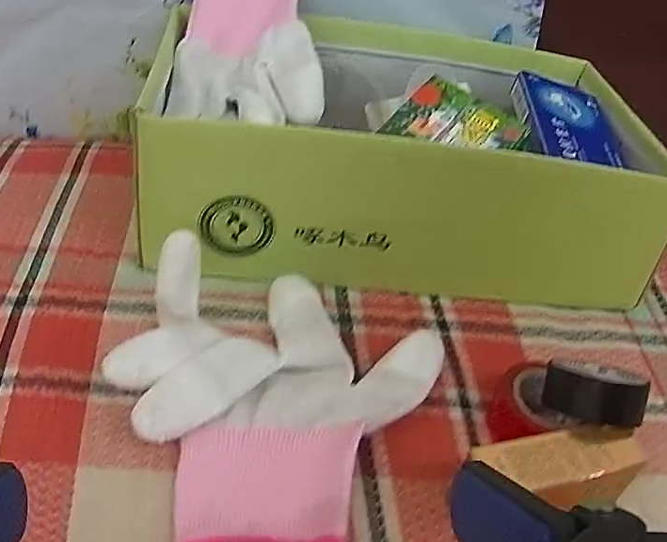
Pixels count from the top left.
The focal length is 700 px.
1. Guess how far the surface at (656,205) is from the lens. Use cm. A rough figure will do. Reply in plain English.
In camera coordinates, the surface at (656,205) has a depth of 33 centimetres.
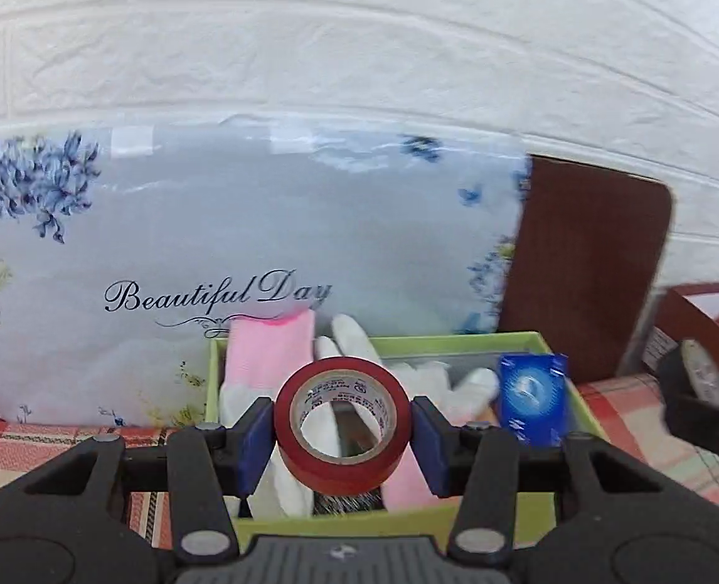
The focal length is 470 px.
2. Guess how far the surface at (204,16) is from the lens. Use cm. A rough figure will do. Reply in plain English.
In camera coordinates, the surface at (204,16) has a depth of 26 centimetres.
